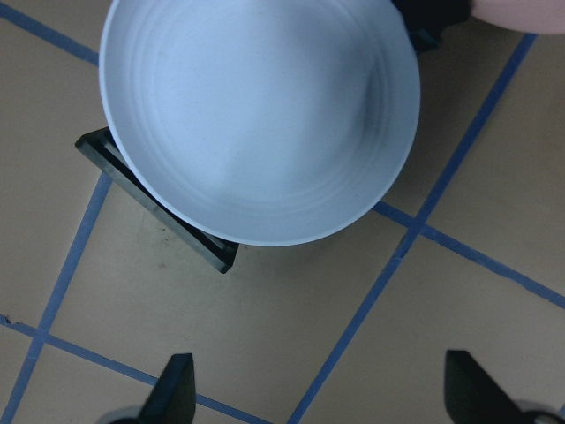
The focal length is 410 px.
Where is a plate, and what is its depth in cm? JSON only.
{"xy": [263, 115], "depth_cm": 28.6}
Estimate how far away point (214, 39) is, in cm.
27.1
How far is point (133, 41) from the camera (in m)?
0.255
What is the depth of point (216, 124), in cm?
28.7
